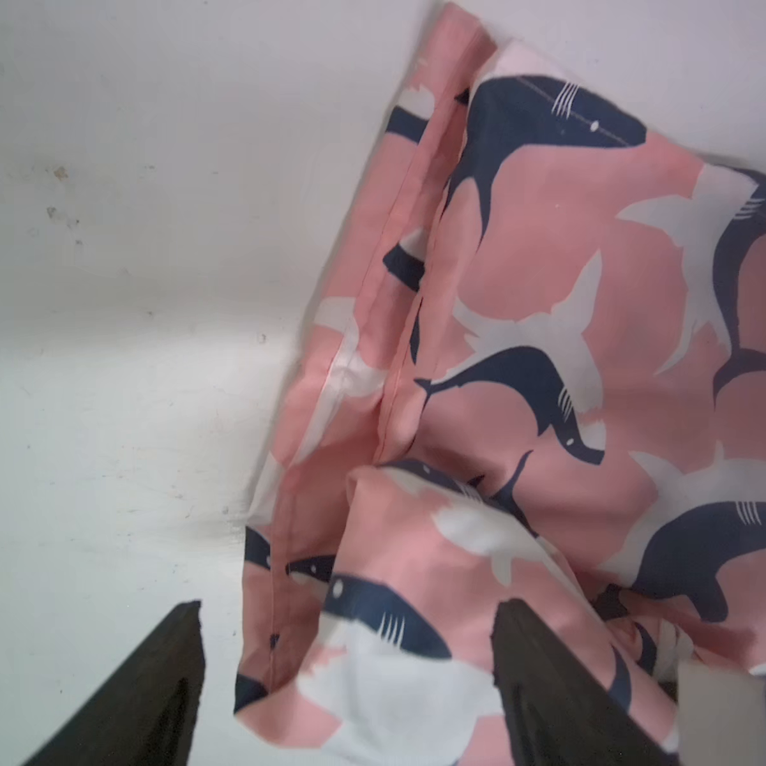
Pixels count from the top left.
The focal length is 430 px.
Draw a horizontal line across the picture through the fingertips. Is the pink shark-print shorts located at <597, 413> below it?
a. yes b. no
b

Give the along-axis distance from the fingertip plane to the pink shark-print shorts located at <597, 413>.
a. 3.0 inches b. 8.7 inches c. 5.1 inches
c

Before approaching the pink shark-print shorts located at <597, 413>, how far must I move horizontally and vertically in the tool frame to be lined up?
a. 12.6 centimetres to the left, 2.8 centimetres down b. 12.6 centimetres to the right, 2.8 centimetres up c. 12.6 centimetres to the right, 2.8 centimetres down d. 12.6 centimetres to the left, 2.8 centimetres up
c

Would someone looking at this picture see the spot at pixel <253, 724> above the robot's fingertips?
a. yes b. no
b

